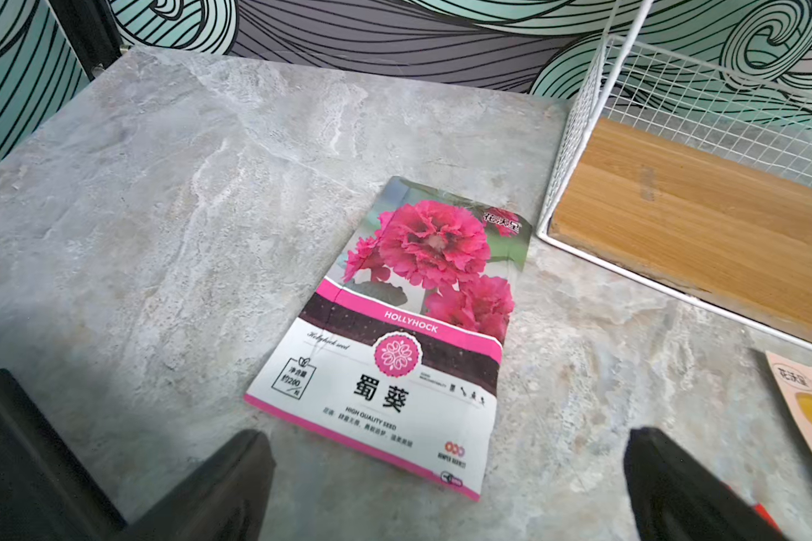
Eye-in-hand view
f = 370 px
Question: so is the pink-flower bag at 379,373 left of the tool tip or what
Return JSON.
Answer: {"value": true}

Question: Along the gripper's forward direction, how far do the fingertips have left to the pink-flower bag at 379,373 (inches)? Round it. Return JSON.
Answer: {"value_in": 3}

